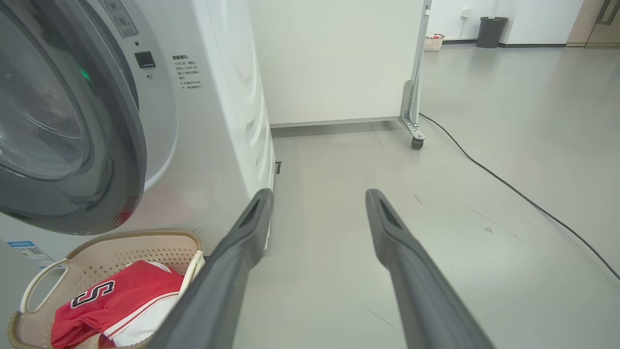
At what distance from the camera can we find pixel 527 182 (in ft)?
2.50

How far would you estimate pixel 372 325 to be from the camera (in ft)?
1.55

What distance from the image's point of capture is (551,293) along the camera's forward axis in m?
0.48

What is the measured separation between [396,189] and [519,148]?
59.6 centimetres

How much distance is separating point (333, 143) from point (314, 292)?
2.316 ft

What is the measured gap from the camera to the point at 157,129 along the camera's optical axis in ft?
1.28

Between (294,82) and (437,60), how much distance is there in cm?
201.4

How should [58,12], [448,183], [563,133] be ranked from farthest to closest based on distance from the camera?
[563,133] > [448,183] > [58,12]

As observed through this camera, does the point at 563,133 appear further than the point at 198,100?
Yes

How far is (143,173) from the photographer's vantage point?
1.020 ft

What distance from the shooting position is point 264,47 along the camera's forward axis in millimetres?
844

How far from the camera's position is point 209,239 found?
1.780ft

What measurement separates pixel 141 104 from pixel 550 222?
0.99m

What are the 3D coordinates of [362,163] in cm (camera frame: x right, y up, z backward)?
(20.8, 12.0, -93.2)

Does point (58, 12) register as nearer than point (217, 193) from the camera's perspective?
Yes

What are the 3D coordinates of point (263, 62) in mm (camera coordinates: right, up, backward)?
(-172, 489, -875)

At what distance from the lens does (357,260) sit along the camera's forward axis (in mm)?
593

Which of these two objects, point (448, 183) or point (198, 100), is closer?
point (198, 100)

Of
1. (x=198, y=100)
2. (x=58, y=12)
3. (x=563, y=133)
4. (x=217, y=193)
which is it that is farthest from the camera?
(x=563, y=133)

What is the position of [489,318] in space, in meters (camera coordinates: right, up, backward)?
(0.362, -0.251, -0.459)

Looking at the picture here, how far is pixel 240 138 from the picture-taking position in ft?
1.46

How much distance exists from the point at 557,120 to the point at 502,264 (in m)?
1.06

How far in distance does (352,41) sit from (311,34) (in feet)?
0.50
